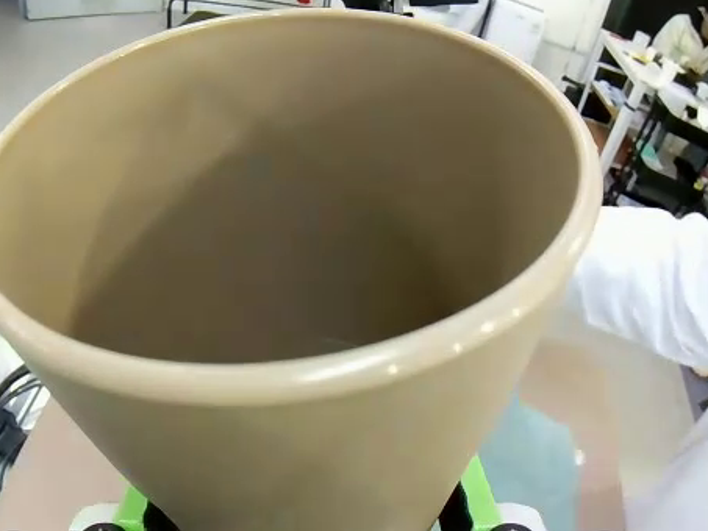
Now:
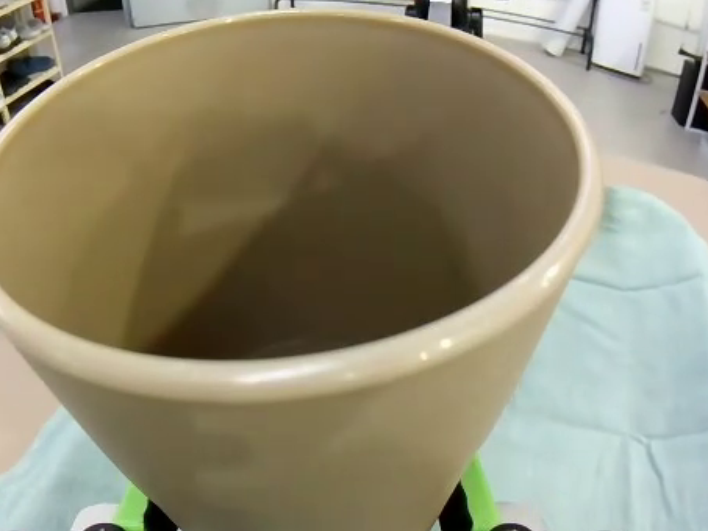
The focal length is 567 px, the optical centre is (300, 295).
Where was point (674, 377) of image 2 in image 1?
hidden
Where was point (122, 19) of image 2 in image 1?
[17, 11]
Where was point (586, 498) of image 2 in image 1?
out of view
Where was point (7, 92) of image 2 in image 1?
out of view
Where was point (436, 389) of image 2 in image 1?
on the gripper
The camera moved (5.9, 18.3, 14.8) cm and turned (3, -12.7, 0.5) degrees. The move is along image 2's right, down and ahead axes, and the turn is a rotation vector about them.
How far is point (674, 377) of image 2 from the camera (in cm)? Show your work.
Same point in image 1: hidden, so can't triangulate
Estimated depth ≈ 25.0 cm
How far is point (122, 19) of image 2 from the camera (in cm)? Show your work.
Same point in image 1: (17, 11)
Lens distortion: too large to triangulate
Estimated depth ≈ 398.2 cm
